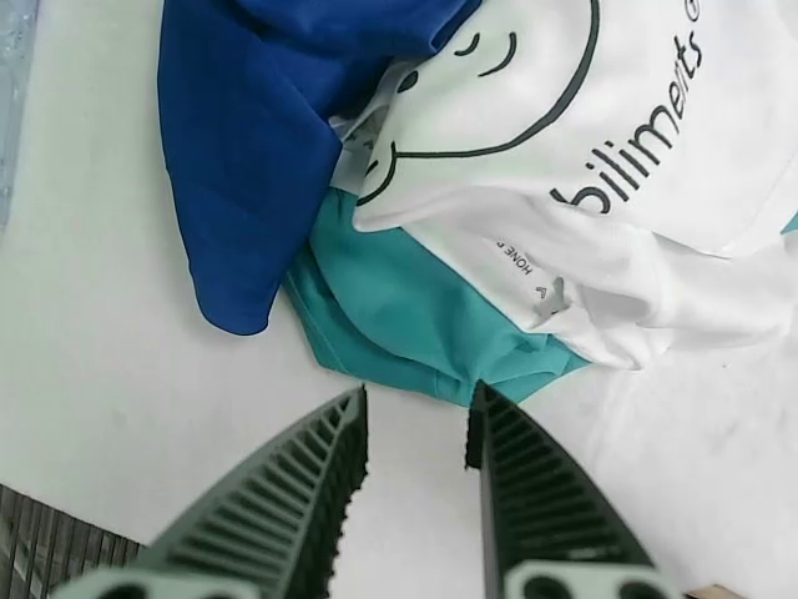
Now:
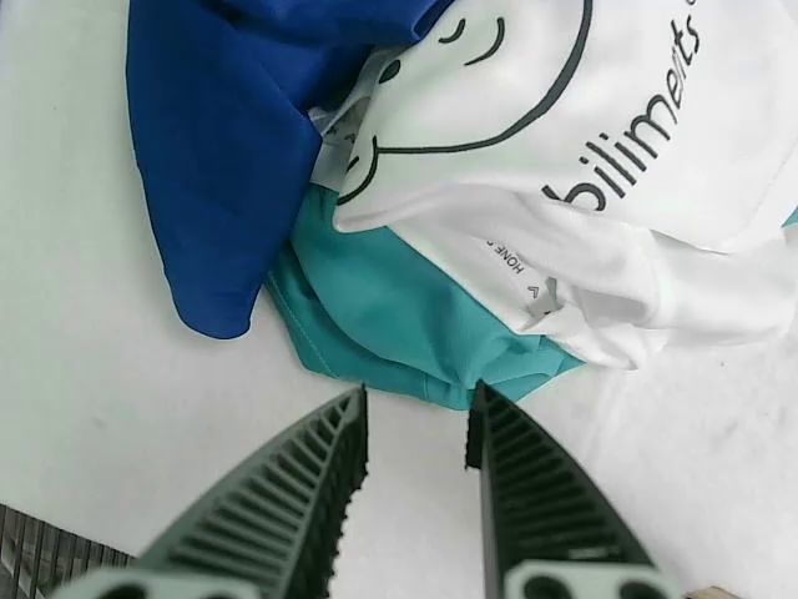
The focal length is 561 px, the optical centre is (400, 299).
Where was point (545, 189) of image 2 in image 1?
[553, 192]
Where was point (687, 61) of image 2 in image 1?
[690, 75]
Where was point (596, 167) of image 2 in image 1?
[601, 172]
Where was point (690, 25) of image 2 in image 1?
[692, 41]
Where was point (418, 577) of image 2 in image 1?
[426, 571]
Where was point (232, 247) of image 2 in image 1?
[254, 246]
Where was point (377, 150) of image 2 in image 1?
[395, 154]
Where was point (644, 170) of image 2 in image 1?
[646, 176]
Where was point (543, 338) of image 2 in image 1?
[549, 337]
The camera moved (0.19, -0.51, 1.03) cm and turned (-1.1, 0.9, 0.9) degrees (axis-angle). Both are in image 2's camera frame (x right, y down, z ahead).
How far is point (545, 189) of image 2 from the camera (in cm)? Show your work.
Same point in image 1: (553, 192)
Lens distortion: small
Without the rotation = (553, 192) rotated by (1.1, -0.9, -0.9) degrees = (542, 179)
Shift in y = 179 - 189 = -10 px
Pixels from centre = 179 - 299 = -120 px
Depth = (focal length * move down - pixels from centre * move ahead) / shift = (561 * (-0.51) - (-120) * 1.03) / (-10) = (-286.11 - (-123.6)) / (-10) = -162.51 / (-10) = 16.3 cm
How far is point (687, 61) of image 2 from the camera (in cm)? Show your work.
Same point in image 1: (690, 75)
Lens distortion: small
Without the rotation = (690, 75) rotated by (1.1, -0.9, -0.9) degrees = (678, 60)
Shift in x = 678 - 687 = -9 px, too small to triangulate
Depth: about 19.0 cm
